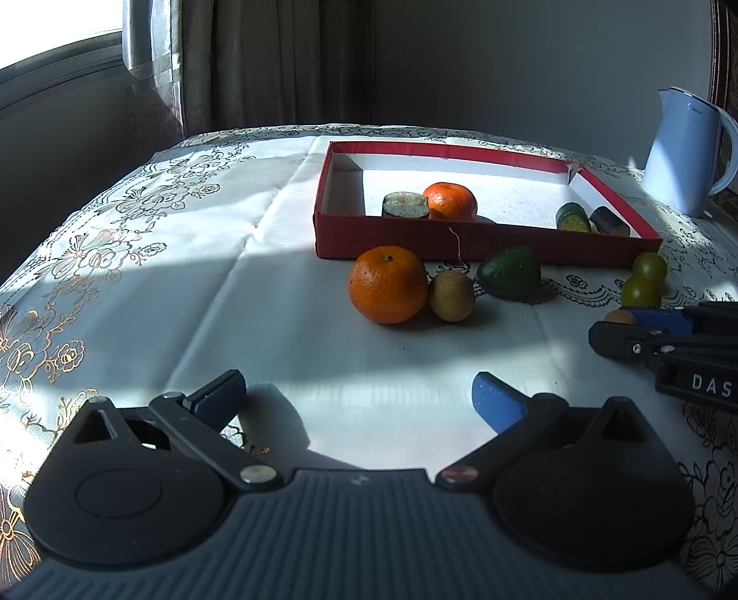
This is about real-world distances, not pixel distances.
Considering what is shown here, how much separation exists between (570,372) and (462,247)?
0.111 metres

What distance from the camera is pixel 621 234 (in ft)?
0.791

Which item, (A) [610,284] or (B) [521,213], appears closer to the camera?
(A) [610,284]

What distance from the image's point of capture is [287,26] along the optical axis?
0.685m

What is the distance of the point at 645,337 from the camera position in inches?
5.19

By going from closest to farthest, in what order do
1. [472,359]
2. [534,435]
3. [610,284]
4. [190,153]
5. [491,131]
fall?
[534,435]
[472,359]
[610,284]
[190,153]
[491,131]

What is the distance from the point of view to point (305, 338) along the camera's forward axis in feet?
0.595

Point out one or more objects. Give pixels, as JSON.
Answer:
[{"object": "pale blue kettle", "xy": [684, 154]}]

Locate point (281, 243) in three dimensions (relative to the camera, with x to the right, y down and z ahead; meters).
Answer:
(-0.060, -0.037, 0.255)

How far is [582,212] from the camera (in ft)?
0.850

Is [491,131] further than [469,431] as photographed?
Yes

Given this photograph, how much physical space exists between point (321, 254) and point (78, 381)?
0.594 ft

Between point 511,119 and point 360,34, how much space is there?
655mm

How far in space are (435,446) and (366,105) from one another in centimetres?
135.0

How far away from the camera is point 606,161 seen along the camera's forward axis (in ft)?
1.880

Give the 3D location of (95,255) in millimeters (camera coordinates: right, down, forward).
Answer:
(-242, -35, 245)

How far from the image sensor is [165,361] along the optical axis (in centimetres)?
16.2

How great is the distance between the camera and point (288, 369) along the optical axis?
165mm
